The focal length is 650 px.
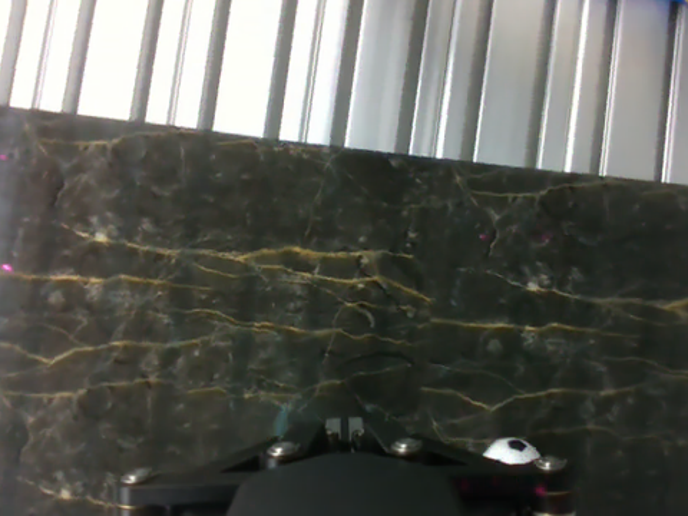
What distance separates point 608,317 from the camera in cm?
38.9

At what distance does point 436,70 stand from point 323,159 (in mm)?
90

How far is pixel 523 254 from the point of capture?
0.39 meters

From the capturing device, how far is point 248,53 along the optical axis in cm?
39.9

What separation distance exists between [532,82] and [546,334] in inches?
6.16

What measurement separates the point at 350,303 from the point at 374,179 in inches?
3.00

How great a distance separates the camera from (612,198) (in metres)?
0.40

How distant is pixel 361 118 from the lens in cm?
39.7

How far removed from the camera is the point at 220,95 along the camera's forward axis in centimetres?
39.7

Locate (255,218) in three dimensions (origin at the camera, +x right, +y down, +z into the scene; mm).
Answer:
(-53, -24, 390)

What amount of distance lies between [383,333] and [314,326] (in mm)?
41

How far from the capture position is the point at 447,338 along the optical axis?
0.39m

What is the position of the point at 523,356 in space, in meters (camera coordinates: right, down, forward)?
(0.108, 0.059, 0.386)

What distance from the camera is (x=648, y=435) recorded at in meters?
0.39

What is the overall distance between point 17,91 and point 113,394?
0.626 feet

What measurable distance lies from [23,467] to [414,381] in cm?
23.1

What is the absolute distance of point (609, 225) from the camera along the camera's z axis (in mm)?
393

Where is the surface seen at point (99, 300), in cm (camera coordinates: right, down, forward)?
(-14.4, 2.5, 38.5)
